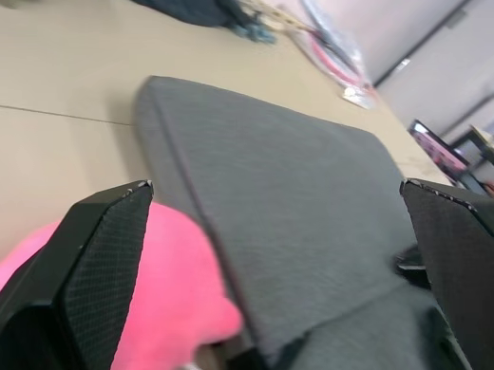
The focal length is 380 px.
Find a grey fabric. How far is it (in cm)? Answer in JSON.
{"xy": [292, 192], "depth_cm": 27.0}
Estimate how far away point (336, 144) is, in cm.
38.8
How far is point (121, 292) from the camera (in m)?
0.082
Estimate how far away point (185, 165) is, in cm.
22.7
